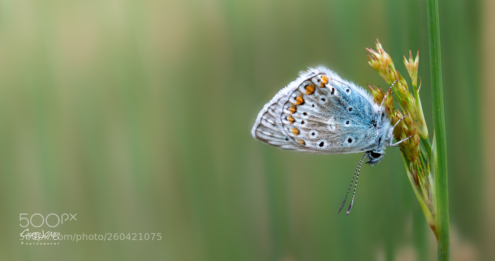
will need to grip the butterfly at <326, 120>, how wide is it 1.7 cm
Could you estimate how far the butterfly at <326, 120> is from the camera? 3.9 cm
